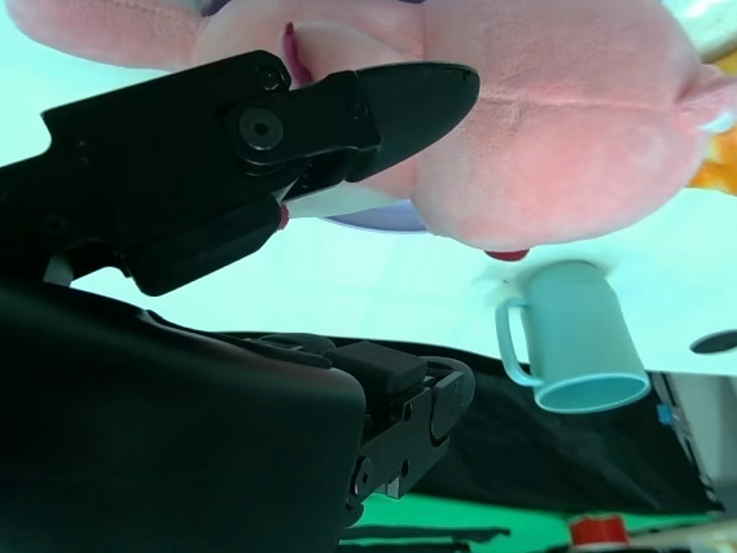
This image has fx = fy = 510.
I'm trying to figure out if the doll @ x=569, y=110 or the point at x=703, y=349 is closer to the camera. Which? Format: JSON
Answer: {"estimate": "doll @ x=569, y=110"}
Does the camera see the point at x=685, y=246 at a greater distance than the point at x=600, y=178? Format: JSON
Answer: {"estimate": true}
So how far away from us is the point at x=549, y=354 in this picture (inches)? Format: JSON
Answer: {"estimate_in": 13.9}
Tell me how far into the scene the point at x=556, y=390 sits, measured from the camera. Report lengths in inches. Format: JSON
Answer: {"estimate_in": 14.5}
Guess how far the point at x=438, y=38 is from the lens. Report lengths in inches. Format: JSON
Answer: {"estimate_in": 6.3}
How far does the camera sit from the point at x=447, y=45 (inches)? Format: JSON
Answer: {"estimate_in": 6.1}
